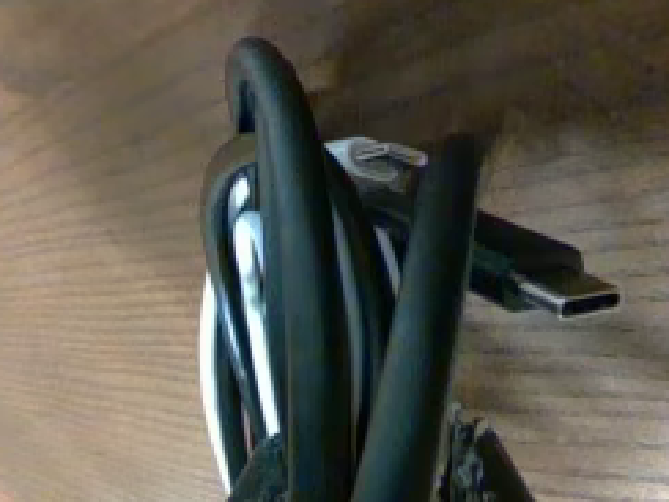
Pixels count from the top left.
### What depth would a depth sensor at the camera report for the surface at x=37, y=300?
27.0 centimeters

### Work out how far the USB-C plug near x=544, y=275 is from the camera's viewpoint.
10.6 centimeters

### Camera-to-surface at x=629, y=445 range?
12.8 centimeters

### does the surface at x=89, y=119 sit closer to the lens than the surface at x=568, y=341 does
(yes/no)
no

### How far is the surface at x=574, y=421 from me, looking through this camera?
13.3 centimeters

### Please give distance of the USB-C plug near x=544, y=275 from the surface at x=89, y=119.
11.8 centimeters

